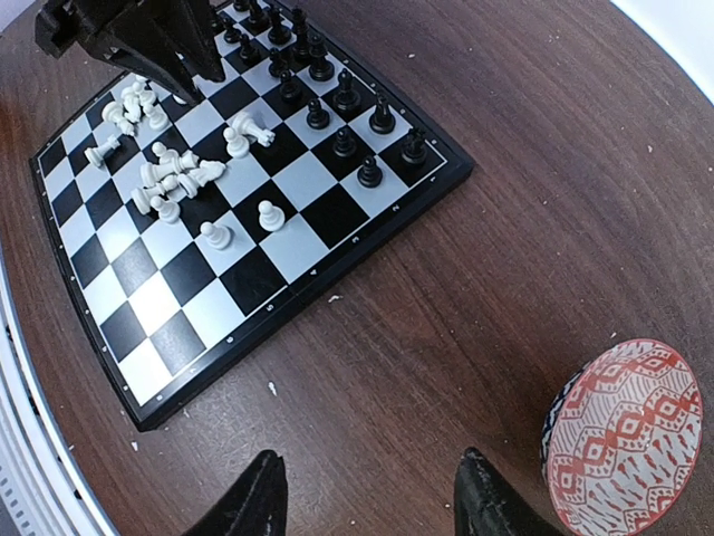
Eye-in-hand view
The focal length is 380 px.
Q: How far must the end effector move forward until its tips are level with the patterned bowl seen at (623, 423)? Round it. Write numbers in words.
A: Eight centimetres.
Q: Looking at the image, how far left or right of the fingertips is the board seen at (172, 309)? Round it. Write numbers in words.
A: Twelve centimetres left.
Q: State the lateral offset of the patterned bowl with respect to the gripper tips. Round it. Write numbers in words.
A: Seventeen centimetres right.
Q: Range to the board? Round it. Write numbers in words.
A: Twenty-two centimetres.
